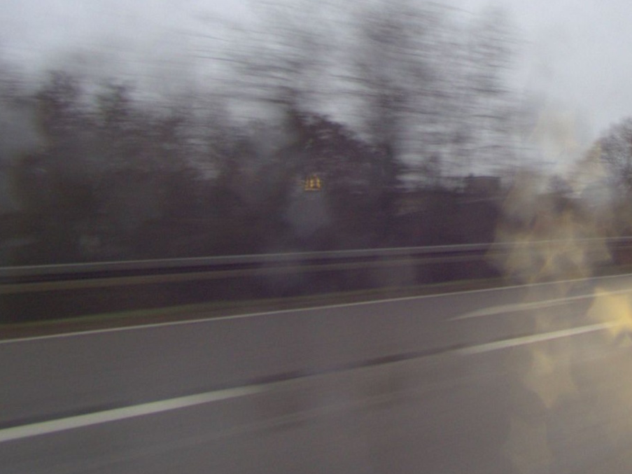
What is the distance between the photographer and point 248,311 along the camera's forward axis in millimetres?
9572

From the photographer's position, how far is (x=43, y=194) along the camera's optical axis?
481 inches

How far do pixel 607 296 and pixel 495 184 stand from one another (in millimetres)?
6583

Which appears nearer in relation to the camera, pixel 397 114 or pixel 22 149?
pixel 22 149

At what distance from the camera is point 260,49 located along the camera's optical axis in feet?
52.4

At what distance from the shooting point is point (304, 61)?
46.9 ft

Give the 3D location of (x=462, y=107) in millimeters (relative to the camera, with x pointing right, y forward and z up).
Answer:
(3745, 17295, 3177)

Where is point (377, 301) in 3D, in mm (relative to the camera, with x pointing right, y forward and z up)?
(929, 10318, -912)

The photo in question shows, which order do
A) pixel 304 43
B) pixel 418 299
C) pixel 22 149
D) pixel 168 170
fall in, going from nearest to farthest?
pixel 418 299 < pixel 22 149 < pixel 304 43 < pixel 168 170

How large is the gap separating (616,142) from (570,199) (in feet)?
149

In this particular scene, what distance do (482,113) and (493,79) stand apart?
1.28 meters

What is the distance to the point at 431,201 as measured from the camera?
60.0 ft

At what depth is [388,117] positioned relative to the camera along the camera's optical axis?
15.9 metres

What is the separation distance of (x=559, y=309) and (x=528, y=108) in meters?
10.6

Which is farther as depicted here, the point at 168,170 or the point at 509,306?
the point at 168,170

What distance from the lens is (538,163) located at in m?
17.2

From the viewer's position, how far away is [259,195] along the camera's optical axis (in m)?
13.6

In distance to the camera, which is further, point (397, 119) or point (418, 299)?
point (397, 119)

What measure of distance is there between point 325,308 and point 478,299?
2392mm

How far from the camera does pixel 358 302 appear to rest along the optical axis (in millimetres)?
10200

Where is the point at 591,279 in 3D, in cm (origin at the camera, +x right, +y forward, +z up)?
(528, 1281, -80)

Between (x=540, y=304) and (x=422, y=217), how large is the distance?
24.3ft

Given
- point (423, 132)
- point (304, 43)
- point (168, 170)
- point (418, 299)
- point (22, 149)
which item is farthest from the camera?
point (423, 132)
